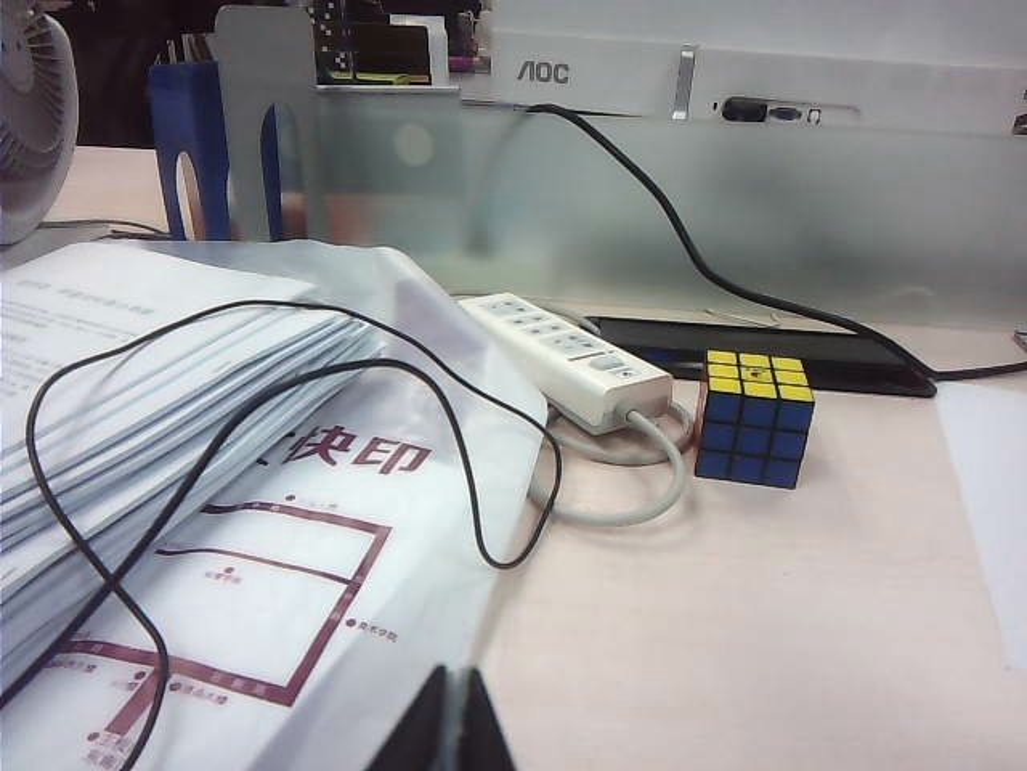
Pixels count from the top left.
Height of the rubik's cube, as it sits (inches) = 2.3
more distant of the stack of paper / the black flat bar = black flat bar
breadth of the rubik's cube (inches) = 2.4
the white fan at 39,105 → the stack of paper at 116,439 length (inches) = 19.2
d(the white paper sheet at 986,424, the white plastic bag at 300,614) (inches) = 18.1
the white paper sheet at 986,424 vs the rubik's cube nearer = rubik's cube
